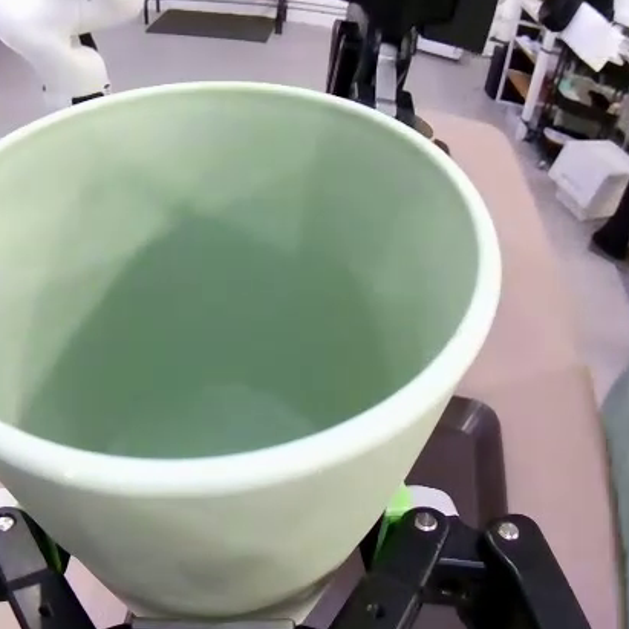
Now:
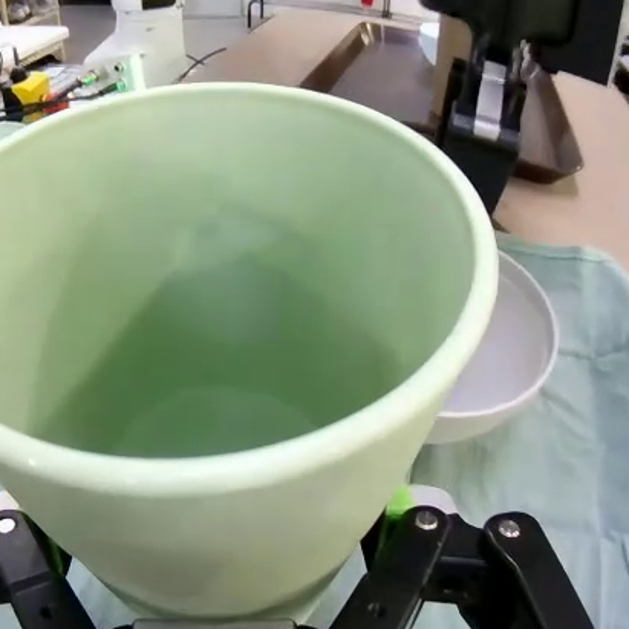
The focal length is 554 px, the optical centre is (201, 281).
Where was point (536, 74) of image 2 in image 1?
hidden
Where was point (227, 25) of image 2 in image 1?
[126, 25]
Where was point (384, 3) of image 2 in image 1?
out of view
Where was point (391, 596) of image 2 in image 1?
on the gripper
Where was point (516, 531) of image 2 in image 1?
on the gripper
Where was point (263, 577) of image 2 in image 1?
on the gripper
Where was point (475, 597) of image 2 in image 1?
on the gripper
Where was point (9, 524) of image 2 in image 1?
on the gripper
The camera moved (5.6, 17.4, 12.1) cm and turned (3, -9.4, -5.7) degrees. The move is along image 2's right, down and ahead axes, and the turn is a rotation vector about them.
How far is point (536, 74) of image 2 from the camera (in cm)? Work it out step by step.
Match in image 1: hidden, so can't triangulate
Depth ≈ 64.6 cm
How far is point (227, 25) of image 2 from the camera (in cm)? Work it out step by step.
Match in image 1: (126, 25)
Lens distortion: too large to triangulate
Depth ≈ 404.6 cm
